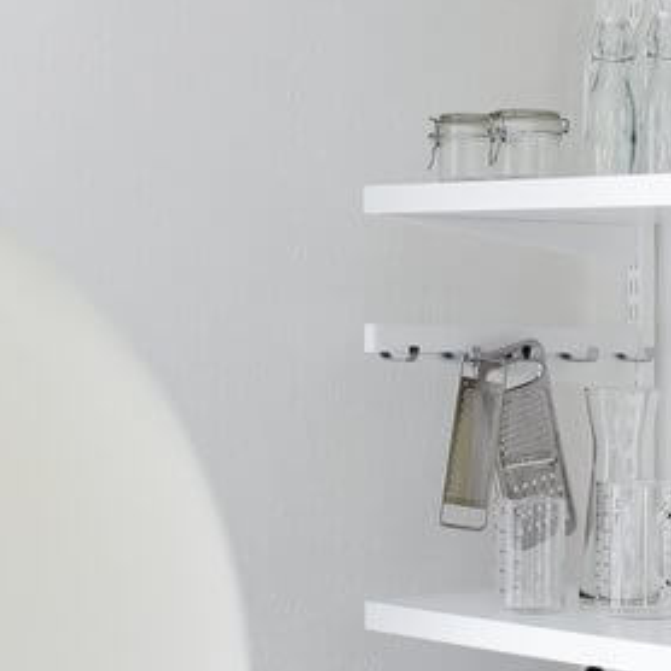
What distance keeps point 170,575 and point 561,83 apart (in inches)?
102

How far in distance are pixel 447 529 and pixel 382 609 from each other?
41 cm

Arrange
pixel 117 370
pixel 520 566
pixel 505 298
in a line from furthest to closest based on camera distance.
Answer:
pixel 505 298, pixel 520 566, pixel 117 370

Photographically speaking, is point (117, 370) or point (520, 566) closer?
point (117, 370)

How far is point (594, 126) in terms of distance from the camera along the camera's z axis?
2.53m

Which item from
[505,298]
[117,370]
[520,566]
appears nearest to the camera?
[117,370]

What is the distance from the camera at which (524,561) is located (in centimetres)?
259

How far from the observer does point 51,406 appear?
0.57m

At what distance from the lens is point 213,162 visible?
2832 mm

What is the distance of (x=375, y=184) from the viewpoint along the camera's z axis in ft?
9.74

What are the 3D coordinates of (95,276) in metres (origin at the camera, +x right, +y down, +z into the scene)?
(-0.27, -0.07, 2.74)

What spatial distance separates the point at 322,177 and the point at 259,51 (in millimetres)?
171

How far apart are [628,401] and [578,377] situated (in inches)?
18.7

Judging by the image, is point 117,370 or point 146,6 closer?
point 117,370

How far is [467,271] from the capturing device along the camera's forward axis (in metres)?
3.05

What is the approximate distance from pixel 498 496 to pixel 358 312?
0.40m

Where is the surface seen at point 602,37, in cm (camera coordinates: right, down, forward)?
(28, -31, 252)

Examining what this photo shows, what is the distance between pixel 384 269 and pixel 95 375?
2.39 metres

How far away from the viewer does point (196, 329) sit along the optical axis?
9.21 ft

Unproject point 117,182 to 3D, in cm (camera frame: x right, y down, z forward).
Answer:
(-25, -18, 276)

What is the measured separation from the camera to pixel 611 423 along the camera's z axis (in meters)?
2.56

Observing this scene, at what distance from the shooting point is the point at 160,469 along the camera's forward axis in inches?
23.7
